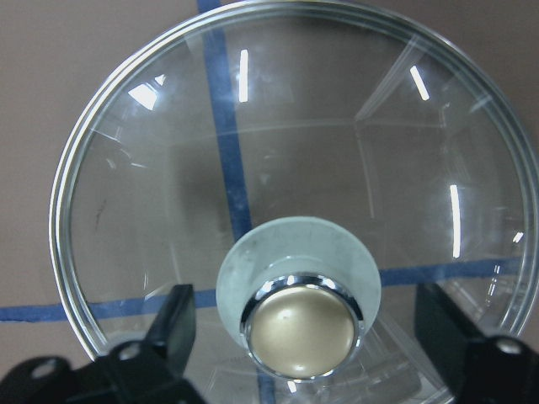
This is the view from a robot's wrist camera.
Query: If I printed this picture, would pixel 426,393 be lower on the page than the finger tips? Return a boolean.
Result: True
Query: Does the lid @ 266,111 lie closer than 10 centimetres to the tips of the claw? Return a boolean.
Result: True
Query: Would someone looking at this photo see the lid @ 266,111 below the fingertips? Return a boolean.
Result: False
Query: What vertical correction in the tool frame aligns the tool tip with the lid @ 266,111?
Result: Up 7.3 centimetres
